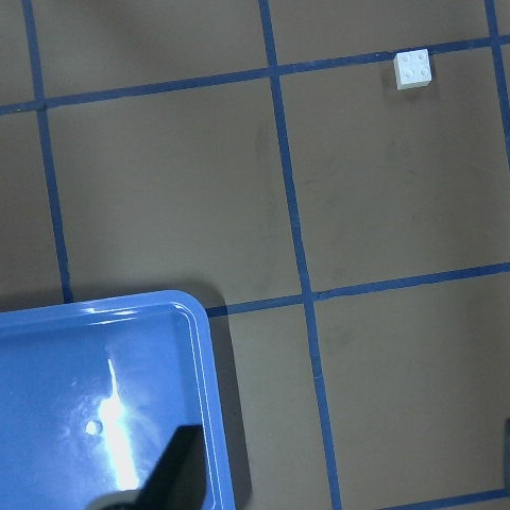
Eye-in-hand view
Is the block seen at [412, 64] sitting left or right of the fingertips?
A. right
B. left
A. right
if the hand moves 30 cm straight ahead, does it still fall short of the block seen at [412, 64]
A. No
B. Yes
B. Yes
